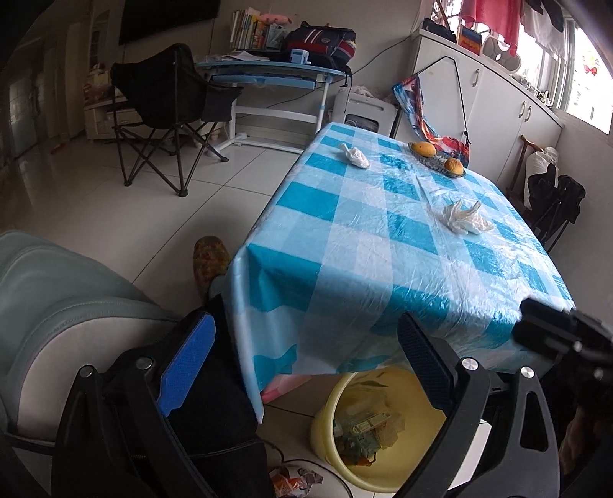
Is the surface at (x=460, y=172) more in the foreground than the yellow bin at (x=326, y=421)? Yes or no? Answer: no
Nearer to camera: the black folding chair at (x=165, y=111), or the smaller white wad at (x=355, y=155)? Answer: the smaller white wad
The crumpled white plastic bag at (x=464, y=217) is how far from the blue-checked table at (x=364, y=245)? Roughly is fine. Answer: 16 cm
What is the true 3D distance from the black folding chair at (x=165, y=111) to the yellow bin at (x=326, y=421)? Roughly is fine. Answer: 105 cm
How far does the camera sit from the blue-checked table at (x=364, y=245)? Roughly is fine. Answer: 19 cm
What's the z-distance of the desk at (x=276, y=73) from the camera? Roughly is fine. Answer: 94 cm
